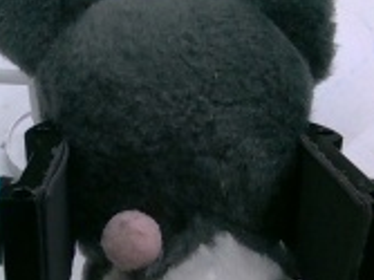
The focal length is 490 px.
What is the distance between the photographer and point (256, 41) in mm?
91

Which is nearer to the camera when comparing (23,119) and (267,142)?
(267,142)

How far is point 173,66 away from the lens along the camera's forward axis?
0.084 m

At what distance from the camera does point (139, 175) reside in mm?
84

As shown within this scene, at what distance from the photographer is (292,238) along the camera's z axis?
95mm

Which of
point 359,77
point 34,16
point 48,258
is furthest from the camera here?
point 359,77

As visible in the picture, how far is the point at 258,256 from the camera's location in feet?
0.286

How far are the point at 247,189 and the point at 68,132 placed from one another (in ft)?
0.110

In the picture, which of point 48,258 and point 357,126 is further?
point 357,126

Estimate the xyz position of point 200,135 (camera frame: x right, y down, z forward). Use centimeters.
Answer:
(0.2, -0.1, 8.3)

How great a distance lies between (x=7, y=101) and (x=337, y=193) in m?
0.299

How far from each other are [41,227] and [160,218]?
0.022 meters

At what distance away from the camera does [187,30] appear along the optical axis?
0.088 m

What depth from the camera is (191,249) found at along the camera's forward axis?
0.275 ft

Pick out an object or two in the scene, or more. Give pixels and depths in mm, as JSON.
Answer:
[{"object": "plush", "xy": [182, 88], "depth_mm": 83}]

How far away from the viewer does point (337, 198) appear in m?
0.081

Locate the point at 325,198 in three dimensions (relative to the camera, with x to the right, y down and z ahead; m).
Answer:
(0.023, 0.010, 0.084)

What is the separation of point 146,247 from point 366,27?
419 mm
